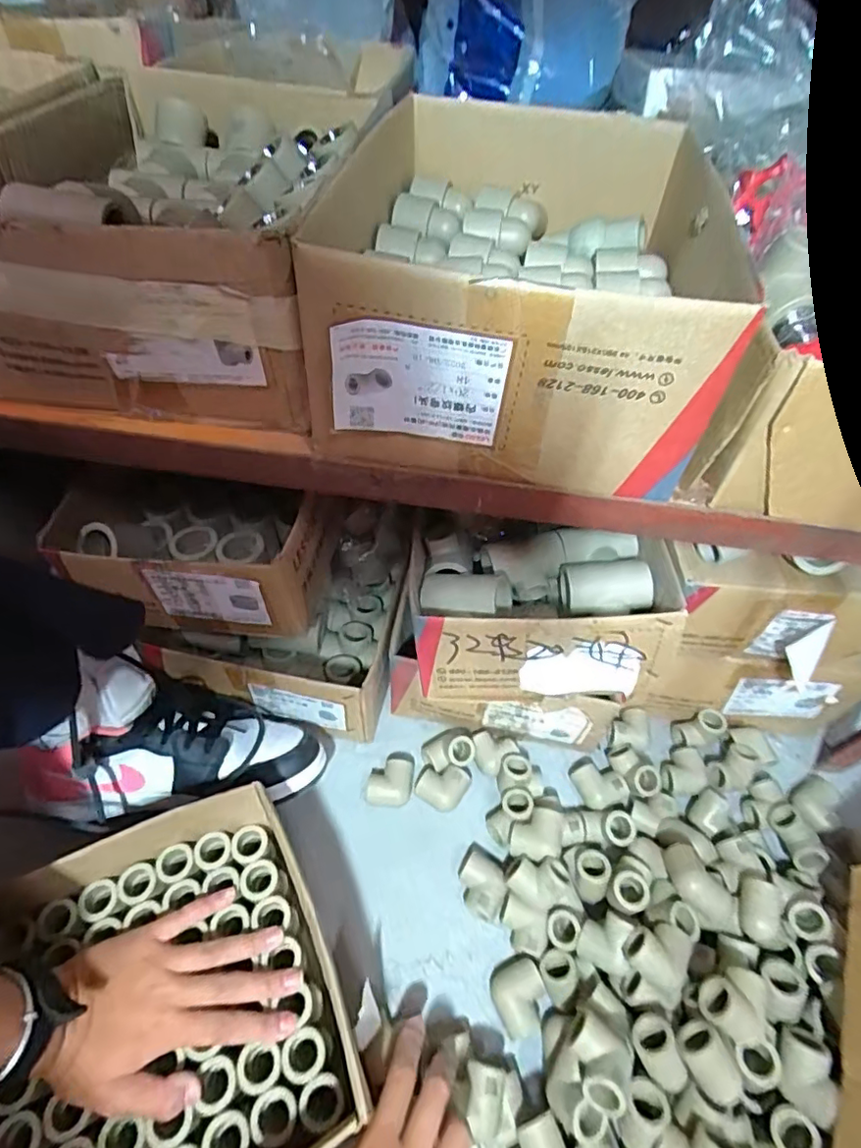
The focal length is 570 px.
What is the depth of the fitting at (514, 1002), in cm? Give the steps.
Edge pixels: (506, 960), (534, 1036)
Actual size ≈ 6.4 cm
Apparent size = √((534 − 506)² + (1036 − 960)²) = 81 px
Distance = focal length × actual size ÷ apparent size = 570 × 6.4 ÷ 81 = 45.0 cm
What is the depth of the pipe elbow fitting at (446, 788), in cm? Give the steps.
Edge pixels: (414, 786), (470, 785)
Actual size ≈ 5.4 cm
Apparent size = √((470 − 414)² + (786 − 785)²) = 56 px
Distance = focal length × actual size ÷ apparent size = 570 × 5.4 ÷ 56 = 55.0 cm
